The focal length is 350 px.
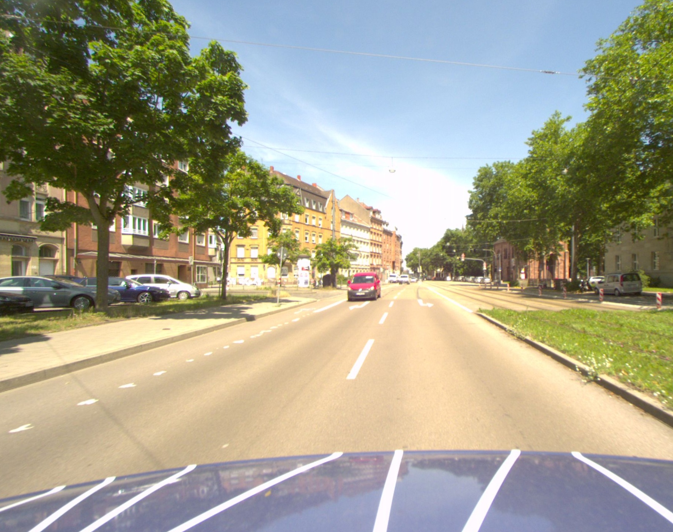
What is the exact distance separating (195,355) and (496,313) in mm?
8480

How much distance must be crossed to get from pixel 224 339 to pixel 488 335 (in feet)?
23.5

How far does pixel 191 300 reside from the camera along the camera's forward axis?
21.3m

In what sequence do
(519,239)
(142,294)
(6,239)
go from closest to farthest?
1. (142,294)
2. (6,239)
3. (519,239)

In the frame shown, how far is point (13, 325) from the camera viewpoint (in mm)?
11944

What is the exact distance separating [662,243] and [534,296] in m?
24.0

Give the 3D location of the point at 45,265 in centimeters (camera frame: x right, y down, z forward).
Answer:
(-2025, 3, 2919)

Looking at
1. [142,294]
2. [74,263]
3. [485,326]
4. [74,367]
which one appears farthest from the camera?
[74,263]

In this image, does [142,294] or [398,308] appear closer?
[398,308]

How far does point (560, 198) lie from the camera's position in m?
24.7

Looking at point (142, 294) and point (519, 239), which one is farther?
point (519, 239)

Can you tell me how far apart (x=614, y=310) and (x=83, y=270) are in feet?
118

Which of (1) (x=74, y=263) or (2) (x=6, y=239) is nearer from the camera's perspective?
(2) (x=6, y=239)

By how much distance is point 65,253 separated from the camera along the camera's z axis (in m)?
30.0

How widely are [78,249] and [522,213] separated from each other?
123ft

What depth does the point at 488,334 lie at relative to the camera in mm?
7980

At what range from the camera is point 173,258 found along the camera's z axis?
4089 cm

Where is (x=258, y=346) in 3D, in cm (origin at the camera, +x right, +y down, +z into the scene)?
(-183, 201, 906)

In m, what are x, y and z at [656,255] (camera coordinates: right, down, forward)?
(34.25, -1.24, 31.31)

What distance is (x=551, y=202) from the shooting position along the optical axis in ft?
94.6

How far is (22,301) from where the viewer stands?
13.6 m

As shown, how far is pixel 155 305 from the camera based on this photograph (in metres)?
18.5

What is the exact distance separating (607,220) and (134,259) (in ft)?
132
